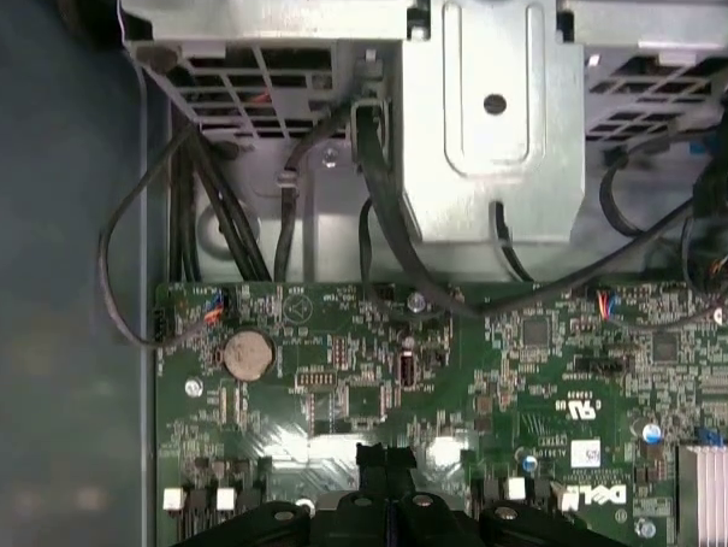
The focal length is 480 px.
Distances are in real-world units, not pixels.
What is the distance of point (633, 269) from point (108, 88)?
234 millimetres

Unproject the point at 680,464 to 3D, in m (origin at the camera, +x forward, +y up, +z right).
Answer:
(0.207, -0.084, 0.140)

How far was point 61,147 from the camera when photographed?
141mm

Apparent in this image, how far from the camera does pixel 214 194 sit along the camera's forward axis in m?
0.212

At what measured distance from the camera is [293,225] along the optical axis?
22.1 cm

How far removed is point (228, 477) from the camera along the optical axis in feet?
0.656

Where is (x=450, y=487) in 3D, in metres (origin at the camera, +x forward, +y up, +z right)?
(0.205, -0.093, 0.038)

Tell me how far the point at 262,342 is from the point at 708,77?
7.17 inches

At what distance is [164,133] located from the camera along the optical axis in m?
0.208

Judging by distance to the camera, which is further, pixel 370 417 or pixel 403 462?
pixel 370 417

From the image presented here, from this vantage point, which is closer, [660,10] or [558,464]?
[660,10]

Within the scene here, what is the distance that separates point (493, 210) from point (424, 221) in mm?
19

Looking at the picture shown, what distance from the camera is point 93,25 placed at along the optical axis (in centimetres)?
14.1

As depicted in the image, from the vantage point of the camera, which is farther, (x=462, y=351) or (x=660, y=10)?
(x=462, y=351)

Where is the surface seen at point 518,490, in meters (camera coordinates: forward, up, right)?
(0.188, -0.087, 0.062)

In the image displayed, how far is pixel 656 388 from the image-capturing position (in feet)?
0.692

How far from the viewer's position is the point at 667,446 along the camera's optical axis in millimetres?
211

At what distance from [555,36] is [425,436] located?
0.157m

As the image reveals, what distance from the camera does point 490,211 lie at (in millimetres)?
125

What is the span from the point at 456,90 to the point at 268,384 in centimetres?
14.0

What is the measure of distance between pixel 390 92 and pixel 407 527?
0.374ft
